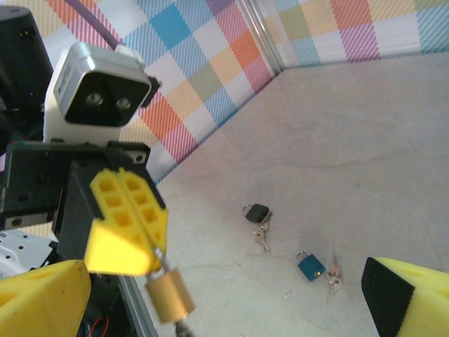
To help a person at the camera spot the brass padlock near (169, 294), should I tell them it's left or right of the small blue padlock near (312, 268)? left
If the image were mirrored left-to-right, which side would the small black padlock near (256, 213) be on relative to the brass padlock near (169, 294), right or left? left
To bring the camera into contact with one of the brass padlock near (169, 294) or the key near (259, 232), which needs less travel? the brass padlock
